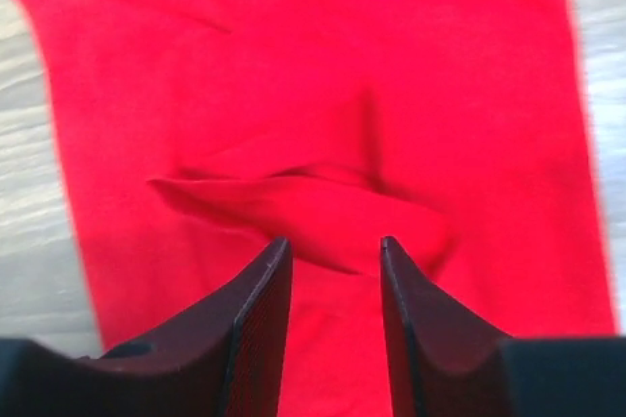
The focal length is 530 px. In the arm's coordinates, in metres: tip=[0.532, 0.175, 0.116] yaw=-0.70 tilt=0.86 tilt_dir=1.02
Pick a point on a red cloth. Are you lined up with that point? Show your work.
Red cloth: at (316, 54)
Spot straight below the gripper: (375, 219)
Offset right in the picture ≈ -0.025 m
Offset up in the picture ≈ 0.073 m
Picture right, in the arm's axes = (cos(yaw), sin(yaw)) = (cos(-0.70), sin(-0.70)) = (0.765, -0.644)
Picture up, in the arm's axes = (-sin(yaw), cos(yaw)) = (0.644, 0.765)
Move = offset right × picture right + offset up × picture up = -0.025 × (0.765, -0.644) + 0.073 × (0.644, 0.765) = (0.028, 0.072) m
Goal = tip + move = (0.532, 0.175) + (0.028, 0.072) = (0.560, 0.247) m
Length of the move = √(0.028² + 0.072²) = 0.077 m
Lined up (within 0.02 m)? 0.077 ≥ 0.02, so no
